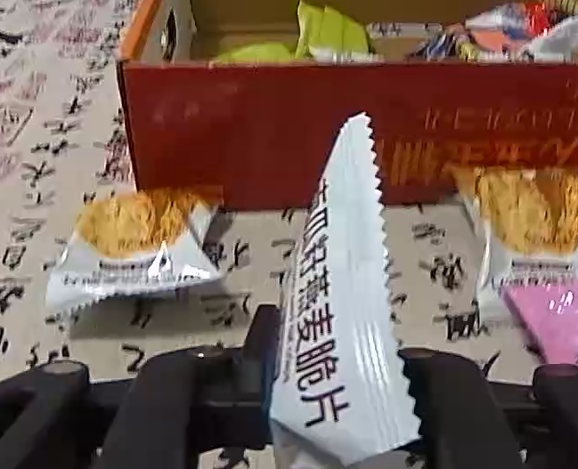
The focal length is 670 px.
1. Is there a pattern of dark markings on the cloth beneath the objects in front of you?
Yes, the pale cloth is covered in dark, character-like markings.
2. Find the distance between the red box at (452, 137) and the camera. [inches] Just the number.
10.4
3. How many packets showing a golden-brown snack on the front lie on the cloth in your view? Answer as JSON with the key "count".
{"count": 2}
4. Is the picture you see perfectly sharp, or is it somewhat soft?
The picture is somewhat soft, with fine details and small print blurred.
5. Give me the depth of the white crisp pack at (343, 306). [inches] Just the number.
3.9
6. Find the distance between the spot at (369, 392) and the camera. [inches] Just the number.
3.5
